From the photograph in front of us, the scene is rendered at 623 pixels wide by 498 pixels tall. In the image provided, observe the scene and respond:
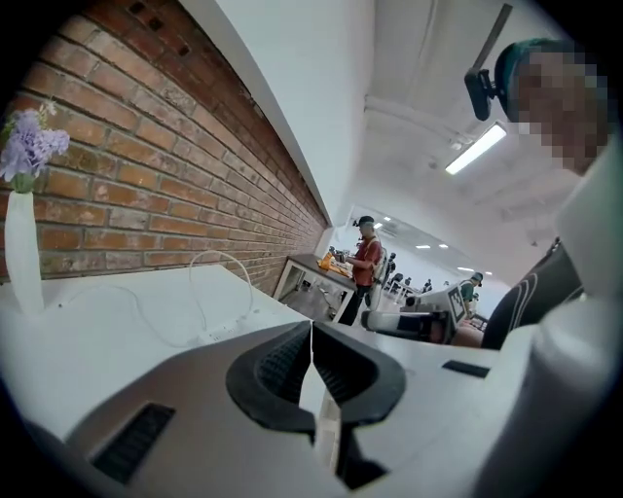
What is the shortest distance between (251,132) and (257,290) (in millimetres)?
671

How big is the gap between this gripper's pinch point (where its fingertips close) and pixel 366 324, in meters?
0.102

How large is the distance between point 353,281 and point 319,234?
4.155 feet

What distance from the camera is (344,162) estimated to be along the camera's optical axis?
159.8cm

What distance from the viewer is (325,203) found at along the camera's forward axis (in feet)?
5.246

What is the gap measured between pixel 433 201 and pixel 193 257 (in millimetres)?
3965

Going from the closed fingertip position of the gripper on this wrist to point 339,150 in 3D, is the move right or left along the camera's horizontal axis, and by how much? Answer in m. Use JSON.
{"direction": "right", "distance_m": 0.249}

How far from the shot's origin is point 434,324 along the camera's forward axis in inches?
7.01

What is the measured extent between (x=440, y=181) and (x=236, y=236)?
393.1 cm

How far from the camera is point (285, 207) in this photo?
1092 millimetres

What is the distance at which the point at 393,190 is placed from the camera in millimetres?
2831

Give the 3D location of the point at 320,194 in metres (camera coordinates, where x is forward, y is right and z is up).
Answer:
(1.281, 0.078, 0.502)

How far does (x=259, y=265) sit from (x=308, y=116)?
3.238ft

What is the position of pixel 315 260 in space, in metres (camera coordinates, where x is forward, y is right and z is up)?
(2.160, 0.055, -0.160)

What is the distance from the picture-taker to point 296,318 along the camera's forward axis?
0.519 m

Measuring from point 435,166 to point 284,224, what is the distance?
2728 millimetres

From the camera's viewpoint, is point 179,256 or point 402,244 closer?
point 179,256

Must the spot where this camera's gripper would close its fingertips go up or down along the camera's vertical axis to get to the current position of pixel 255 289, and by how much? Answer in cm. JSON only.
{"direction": "down", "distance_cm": 11.7}

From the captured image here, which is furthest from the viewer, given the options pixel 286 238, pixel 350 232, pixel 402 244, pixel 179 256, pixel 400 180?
pixel 402 244

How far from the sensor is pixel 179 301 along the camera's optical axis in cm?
31.6

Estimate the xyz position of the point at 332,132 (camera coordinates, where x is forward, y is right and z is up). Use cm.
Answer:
(90.3, 14.7, 85.3)

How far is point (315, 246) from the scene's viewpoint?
2.894 metres

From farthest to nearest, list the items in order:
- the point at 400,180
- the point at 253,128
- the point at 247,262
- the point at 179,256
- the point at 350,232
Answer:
the point at 350,232, the point at 400,180, the point at 247,262, the point at 253,128, the point at 179,256

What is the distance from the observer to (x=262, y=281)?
124.5 cm

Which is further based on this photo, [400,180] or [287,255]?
[400,180]

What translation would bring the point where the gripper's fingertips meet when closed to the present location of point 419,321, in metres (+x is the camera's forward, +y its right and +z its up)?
(0.064, 0.148, -0.052)
